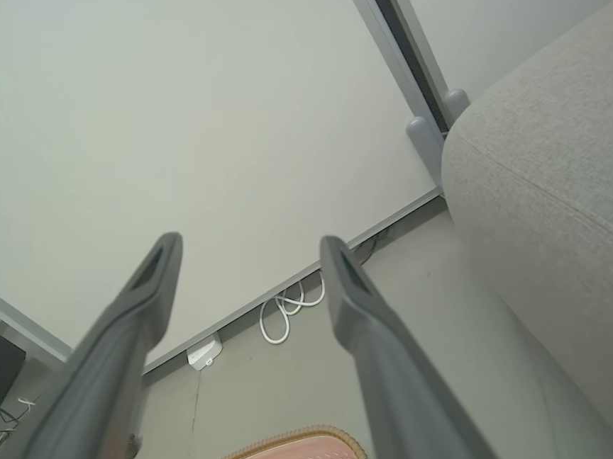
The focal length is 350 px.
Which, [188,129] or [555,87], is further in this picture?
[188,129]

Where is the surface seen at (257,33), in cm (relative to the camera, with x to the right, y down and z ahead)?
(-7.9, -31.9, 55.1)

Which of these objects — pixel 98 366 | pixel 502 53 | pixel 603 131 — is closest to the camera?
pixel 98 366

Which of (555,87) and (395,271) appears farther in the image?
(395,271)

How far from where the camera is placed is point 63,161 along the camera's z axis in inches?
22.93

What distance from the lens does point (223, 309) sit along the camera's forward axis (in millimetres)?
822

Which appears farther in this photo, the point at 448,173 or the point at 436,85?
the point at 436,85

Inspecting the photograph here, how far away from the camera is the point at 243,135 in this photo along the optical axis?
626 millimetres

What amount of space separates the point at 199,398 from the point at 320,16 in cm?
83.4

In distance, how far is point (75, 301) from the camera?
0.735m

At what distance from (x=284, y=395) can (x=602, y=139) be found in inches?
24.77

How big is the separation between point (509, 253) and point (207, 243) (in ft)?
1.807

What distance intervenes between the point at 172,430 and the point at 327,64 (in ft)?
2.790

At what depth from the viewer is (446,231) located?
0.775m

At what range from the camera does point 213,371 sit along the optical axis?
844 mm

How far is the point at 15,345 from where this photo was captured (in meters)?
1.755

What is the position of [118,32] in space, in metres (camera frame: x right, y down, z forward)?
(-0.297, -0.316, 0.505)

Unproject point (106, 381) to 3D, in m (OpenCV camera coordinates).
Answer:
(-0.037, 0.029, 0.060)

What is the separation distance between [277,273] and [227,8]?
20.81 inches

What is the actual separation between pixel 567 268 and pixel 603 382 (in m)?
0.096

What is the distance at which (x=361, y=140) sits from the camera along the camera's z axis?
0.678 metres

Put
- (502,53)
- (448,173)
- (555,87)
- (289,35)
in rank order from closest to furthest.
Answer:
1. (555,87)
2. (448,173)
3. (289,35)
4. (502,53)

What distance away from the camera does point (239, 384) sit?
2.516ft
